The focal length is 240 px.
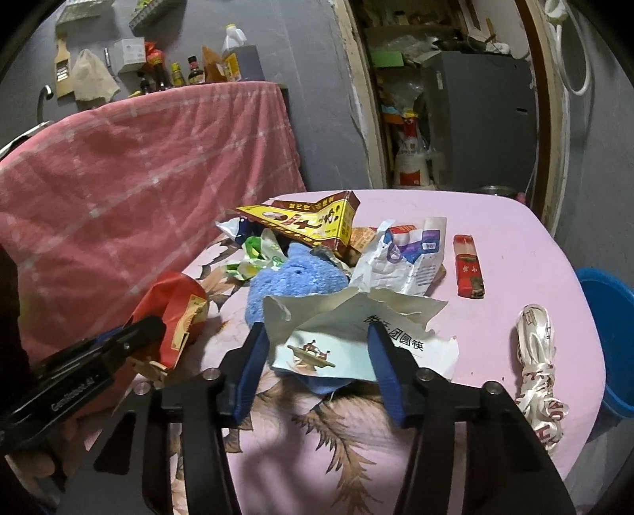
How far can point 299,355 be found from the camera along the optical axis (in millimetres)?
101

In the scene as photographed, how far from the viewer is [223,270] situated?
0.265 meters

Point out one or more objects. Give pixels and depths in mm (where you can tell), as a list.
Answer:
- white-purple bag (408, 254): 161 mm
- yellow carton (309, 222): 237 mm
- blue fluffy cloth (293, 281): 134 mm
- blue bucket (610, 337)
- knotted white plastic bag (539, 357)
- red pack (470, 271): 173 mm

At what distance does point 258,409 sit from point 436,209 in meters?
0.293

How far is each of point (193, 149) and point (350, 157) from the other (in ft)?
1.757

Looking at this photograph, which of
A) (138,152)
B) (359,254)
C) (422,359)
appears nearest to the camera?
(422,359)

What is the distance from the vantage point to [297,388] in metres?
0.133

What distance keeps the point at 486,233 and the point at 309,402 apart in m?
0.244

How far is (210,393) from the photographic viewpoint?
0.065m

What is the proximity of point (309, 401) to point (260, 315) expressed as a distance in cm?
5.8

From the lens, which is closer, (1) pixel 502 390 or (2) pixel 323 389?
(1) pixel 502 390

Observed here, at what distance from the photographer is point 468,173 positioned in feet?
3.021

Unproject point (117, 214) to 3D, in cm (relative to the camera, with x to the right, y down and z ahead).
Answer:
(-23.5, -5.9, 21.6)

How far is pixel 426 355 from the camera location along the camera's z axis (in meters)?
0.111

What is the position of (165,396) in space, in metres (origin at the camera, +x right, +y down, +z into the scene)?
(-0.052, 0.046, 0.064)

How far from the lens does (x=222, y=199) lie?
0.392m

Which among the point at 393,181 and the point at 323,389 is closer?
the point at 323,389

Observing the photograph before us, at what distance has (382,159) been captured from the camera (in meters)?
0.742
